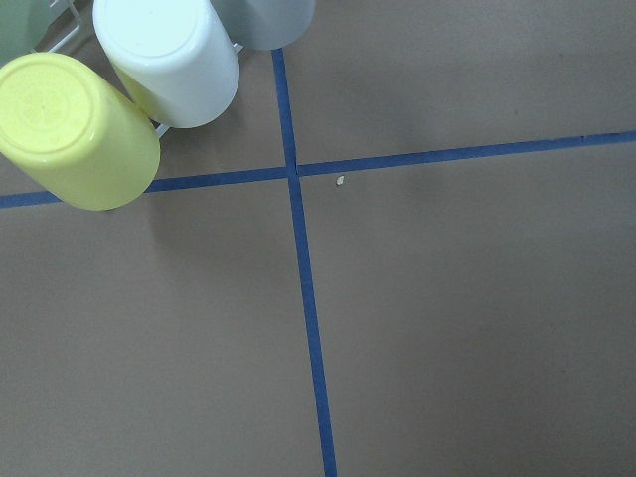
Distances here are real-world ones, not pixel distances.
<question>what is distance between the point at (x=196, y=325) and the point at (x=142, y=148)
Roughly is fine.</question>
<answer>6in</answer>
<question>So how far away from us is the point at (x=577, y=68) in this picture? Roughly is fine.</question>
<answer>17in</answer>
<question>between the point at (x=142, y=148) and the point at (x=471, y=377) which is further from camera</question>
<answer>the point at (x=471, y=377)</answer>
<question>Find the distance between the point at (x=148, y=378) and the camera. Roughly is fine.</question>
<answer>14in</answer>
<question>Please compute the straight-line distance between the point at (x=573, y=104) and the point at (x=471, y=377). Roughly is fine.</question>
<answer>10in</answer>
